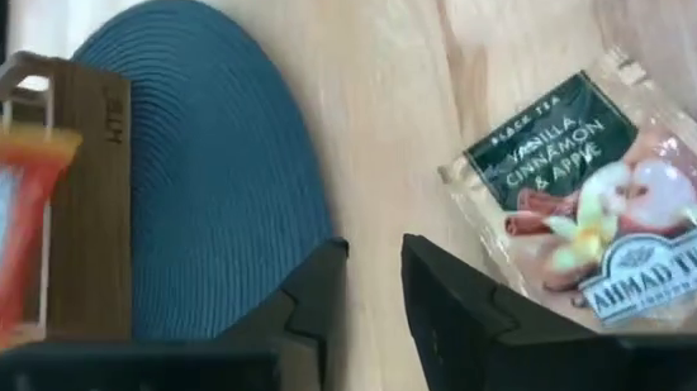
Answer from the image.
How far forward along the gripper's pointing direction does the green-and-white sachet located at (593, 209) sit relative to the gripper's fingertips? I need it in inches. The green-and-white sachet located at (593, 209): 0.5 in.
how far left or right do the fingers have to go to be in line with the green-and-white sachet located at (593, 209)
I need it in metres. Around 0.068 m to the right.
